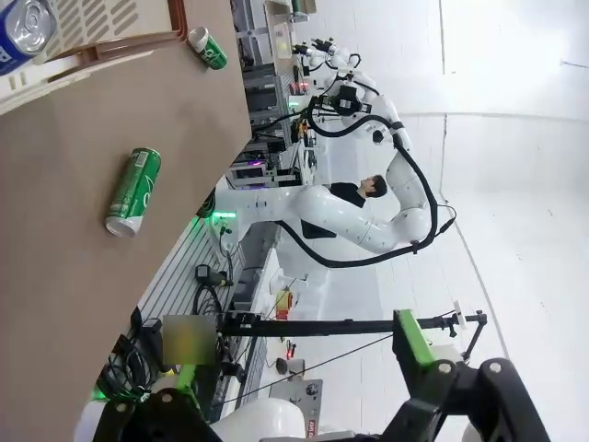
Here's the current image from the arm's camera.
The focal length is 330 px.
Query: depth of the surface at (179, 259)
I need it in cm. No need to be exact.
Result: The surface at (179, 259) sits about 89 cm away.
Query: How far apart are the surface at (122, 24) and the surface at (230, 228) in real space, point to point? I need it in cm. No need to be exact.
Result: The distance is about 87 cm.
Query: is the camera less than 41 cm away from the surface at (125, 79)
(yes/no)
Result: no
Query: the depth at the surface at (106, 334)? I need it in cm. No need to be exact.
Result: Close to 44 cm.
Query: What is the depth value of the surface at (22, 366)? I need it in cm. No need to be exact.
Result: That's 26 cm.
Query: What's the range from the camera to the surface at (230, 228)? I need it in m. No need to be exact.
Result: About 1.10 m.
